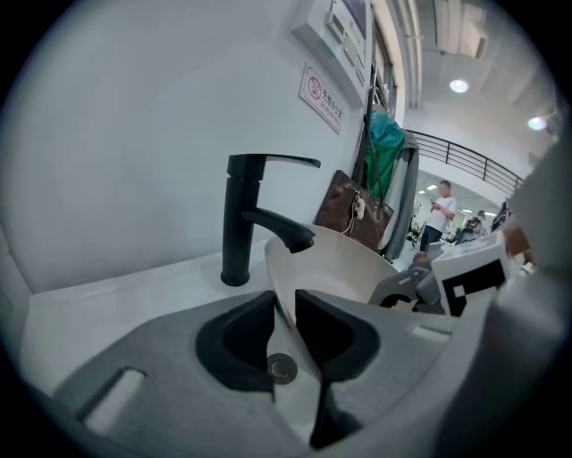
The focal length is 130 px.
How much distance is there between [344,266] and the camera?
0.267 m

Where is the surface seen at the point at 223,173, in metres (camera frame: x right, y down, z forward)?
(-0.108, -0.095, 0.216)

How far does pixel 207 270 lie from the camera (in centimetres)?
19.3

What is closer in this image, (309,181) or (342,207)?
(309,181)

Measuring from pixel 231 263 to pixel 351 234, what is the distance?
1.497ft

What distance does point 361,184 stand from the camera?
0.554 m

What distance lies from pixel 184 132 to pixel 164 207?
0.113 meters

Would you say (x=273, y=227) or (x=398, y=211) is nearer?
(x=273, y=227)

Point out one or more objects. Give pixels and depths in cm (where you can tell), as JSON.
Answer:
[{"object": "white sink", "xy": [117, 305]}, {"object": "pan", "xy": [344, 264], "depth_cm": 26.7}, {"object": "black tap", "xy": [243, 224], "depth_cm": 14.9}]

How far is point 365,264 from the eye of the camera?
256 mm

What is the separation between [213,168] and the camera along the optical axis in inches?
7.83

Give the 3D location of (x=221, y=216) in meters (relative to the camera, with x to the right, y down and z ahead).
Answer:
(-0.123, -0.022, 0.242)

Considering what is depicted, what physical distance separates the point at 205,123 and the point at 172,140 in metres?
0.056

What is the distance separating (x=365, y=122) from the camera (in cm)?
44.9

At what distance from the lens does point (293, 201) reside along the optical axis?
1.270 feet

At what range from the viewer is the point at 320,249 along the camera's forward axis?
10.24 inches

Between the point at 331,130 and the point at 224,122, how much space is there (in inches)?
14.31

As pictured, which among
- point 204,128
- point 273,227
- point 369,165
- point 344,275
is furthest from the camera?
point 369,165
